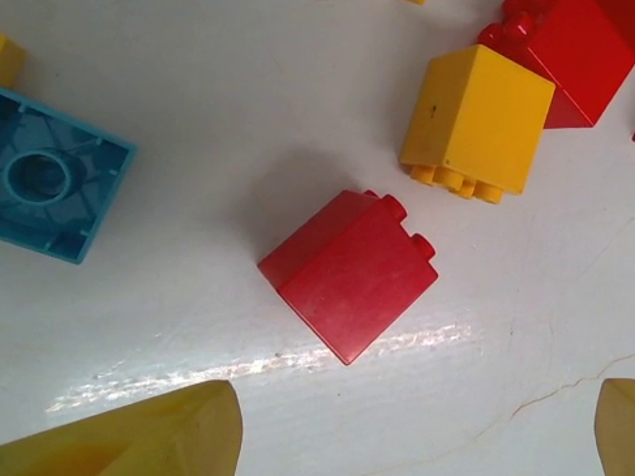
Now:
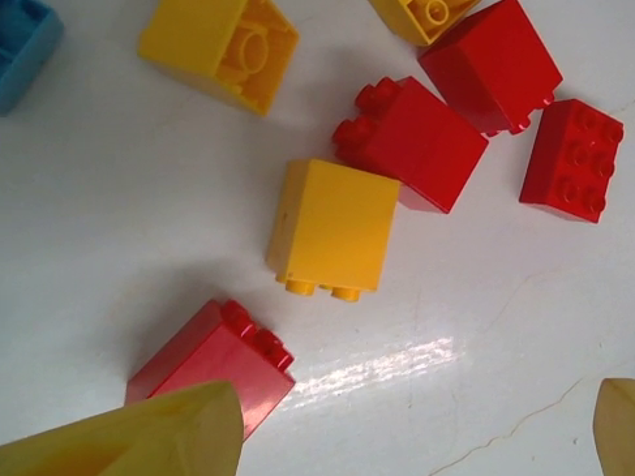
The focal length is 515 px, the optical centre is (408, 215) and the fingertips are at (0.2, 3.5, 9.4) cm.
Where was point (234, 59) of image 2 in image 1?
out of view
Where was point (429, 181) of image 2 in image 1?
[580, 90]
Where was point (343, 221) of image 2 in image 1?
[501, 114]
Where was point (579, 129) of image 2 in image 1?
out of view
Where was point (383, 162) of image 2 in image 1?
[542, 62]
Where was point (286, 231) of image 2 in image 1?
[437, 122]
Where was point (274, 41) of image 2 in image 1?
out of view
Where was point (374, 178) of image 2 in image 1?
[534, 76]
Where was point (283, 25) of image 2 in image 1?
out of view
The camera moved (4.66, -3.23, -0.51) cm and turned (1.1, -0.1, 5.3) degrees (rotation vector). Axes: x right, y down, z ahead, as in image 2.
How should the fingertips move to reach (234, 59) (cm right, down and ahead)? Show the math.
Same point in image 1: out of view, so can't triangulate
Depth ~ 15.5 cm
Right of the camera = (x - centre x) * depth / focal length = (234 - 408) * 15.5 / 515 = -5.2 cm
Down from the camera = (y - centre y) * depth / focal length = (59 - 215) * 15.5 / 515 = -4.7 cm
From the fingertips = (right, down, depth) - fingertips = (-5.2, -4.7, 15.5) - (0.2, 3.5, 9.4) = (-5.4, -8.2, 6.1) cm
Is that point where the fingertips would close? no
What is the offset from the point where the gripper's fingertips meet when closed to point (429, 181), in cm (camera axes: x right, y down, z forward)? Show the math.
Same point in image 1: (580, 90)
Lens distortion: small
Without the rotation = (580, 90) rotated by (-1.1, 0.1, -5.3) degrees = (568, 85)
Parallax in x = 568 - 429 = 139 px
Pixels from centre = 568 - 408 = 160 px
Depth = (focal length * move right - pixels from centre * move ahead) / parallax = (515 * 4.66 - 160 * (-0.51)) / 139 = (2399.9 - (-81.6)) / 139 = 2481.5 / 139 = 17.9 cm
Right of the camera = (x - centre x) * depth / focal length = (429 - 408) * 17.9 / 515 = 0.7 cm
Down from the camera = (y - centre y) * depth / focal length = (181 - 215) * 17.9 / 515 = -1.2 cm
From the fingertips = (right, down, depth) - fingertips = (0.7, -1.2, 17.9) - (0.2, 3.5, 9.4) = (0.5, -4.7, 8.5) cm
Is that point where the fingertips would close? no
